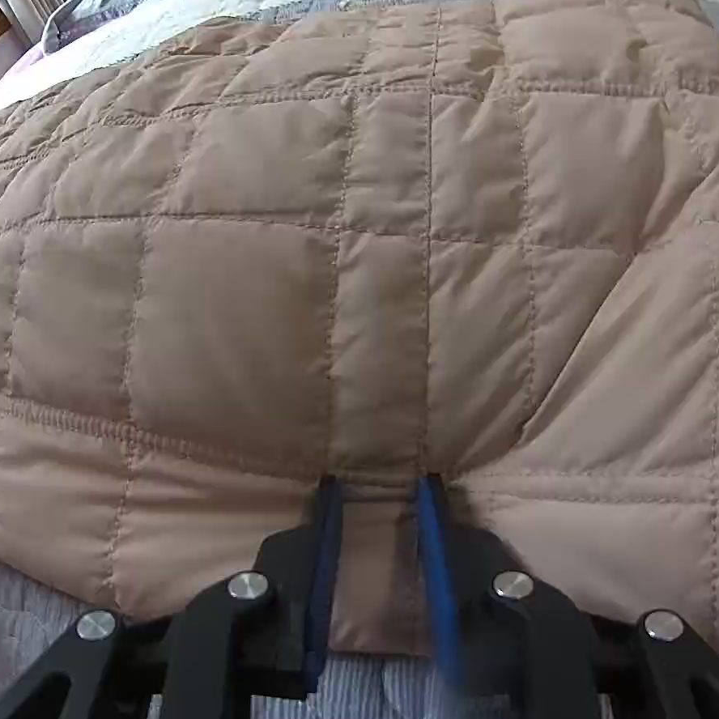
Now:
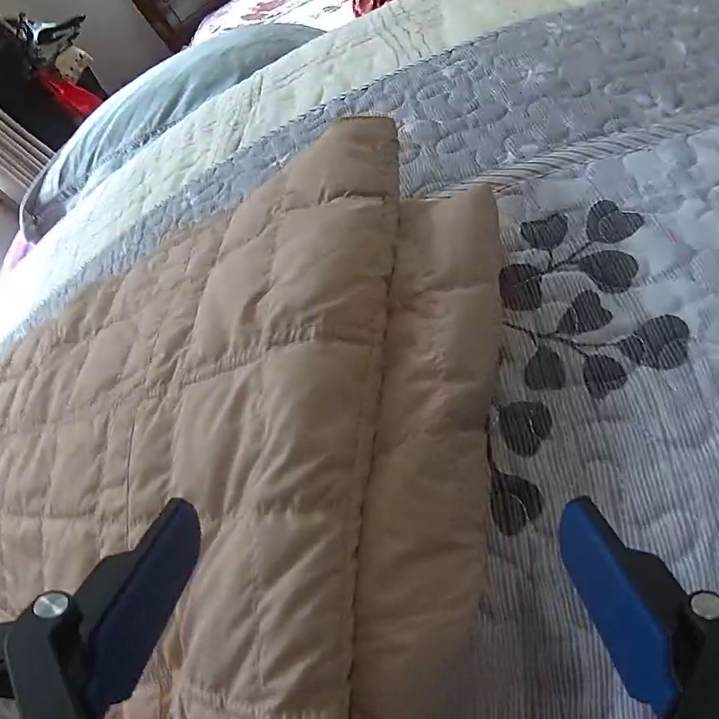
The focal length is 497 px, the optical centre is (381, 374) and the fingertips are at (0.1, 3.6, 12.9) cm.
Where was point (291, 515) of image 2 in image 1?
out of view
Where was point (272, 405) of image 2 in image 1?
[714, 138]
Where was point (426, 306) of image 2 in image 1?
out of view
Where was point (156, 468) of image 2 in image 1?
[500, 169]
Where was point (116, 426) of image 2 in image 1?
[384, 111]
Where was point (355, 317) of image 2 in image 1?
out of view
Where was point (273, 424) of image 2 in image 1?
out of view
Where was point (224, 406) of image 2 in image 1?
[633, 123]
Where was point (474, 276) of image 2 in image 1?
out of view
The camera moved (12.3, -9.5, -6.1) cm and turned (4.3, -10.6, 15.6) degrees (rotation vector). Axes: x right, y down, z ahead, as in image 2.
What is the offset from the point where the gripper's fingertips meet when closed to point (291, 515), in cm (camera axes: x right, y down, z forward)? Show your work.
In image 1: out of view, so can't triangulate
Depth by eye ≈ 13.6 cm
Right of the camera ≈ -2.6 cm
Down from the camera ≈ 4.0 cm
From the fingertips = (right, down, depth) − fingertips = (-2.6, 4.0, 13.6) − (0.1, 3.6, 12.9) = (-2.7, 0.4, 0.7) cm
Would the fingertips close on that exact spot? maybe
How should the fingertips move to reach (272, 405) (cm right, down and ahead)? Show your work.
In image 1: (714, 138)
Lens distortion: too large to triangulate
Depth by eye ≈ 15.4 cm
Right of the camera = (x − centre x) × depth ÷ focal length = (272 − 381) × 15.4 ÷ 497 = -3.4 cm
Down from the camera = (y − centre y) × depth ÷ focal length = (405 − 374) × 15.4 ÷ 497 = 1.0 cm
From the fingertips = (right, down, depth) − fingertips = (-3.4, 1.0, 15.4) − (0.1, 3.6, 12.9) = (-3.5, -2.6, 2.5) cm
Would the fingertips close on that exact spot? no
